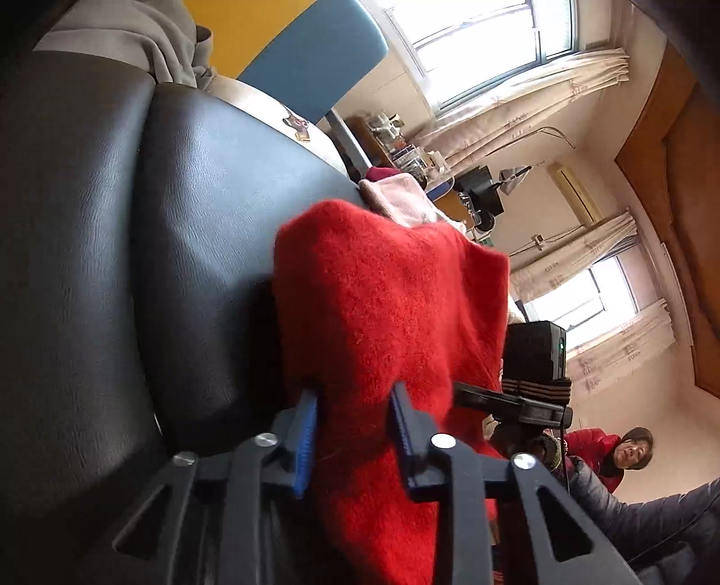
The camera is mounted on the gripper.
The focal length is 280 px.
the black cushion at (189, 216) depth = 14.3 centimeters
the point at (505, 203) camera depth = 257.8 centimeters
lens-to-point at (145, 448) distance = 7.6 centimeters
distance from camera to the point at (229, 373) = 12.7 centimeters
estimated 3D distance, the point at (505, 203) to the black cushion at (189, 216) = 323.9 centimeters
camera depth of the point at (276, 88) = 60.9 centimeters
